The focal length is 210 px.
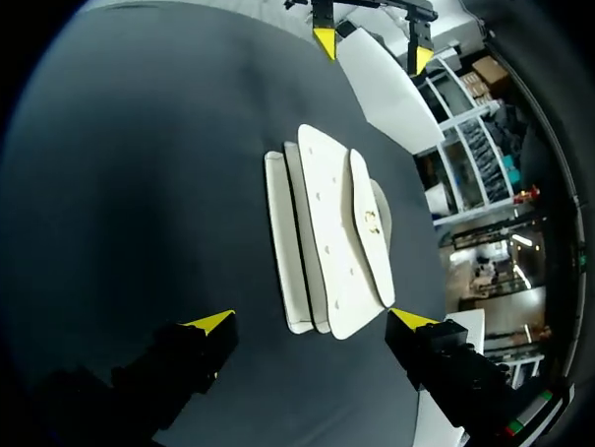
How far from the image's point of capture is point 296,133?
10.72 inches

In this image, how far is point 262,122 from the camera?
0.238 metres

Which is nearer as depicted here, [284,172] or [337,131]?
[284,172]

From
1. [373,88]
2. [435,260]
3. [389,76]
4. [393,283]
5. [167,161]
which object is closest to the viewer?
[167,161]

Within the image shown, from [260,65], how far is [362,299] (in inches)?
14.59

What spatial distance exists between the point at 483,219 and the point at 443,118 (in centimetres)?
154.0

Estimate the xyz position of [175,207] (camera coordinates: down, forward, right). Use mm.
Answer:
(-15, 152, -102)

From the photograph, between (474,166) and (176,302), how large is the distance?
279.2cm

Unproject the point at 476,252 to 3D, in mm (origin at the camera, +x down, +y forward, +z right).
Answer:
(489, 2779, 3313)

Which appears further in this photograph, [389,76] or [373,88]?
[373,88]

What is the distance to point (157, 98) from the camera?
0.512 ft

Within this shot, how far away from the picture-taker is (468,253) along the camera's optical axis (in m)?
2.849

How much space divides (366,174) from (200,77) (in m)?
0.252

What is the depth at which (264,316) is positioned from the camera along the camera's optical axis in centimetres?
17.3

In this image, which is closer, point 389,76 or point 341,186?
point 341,186

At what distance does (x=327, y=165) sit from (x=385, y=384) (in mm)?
348

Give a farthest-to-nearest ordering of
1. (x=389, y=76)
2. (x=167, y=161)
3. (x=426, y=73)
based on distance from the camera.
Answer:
(x=426, y=73) → (x=389, y=76) → (x=167, y=161)

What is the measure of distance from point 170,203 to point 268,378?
6.99 inches

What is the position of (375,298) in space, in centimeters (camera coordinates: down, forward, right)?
(7.6, 19.1, 7.8)

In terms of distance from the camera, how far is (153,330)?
11.2cm

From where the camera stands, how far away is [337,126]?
0.351 metres

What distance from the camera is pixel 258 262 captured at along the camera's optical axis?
0.611ft

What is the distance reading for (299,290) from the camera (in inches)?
7.87
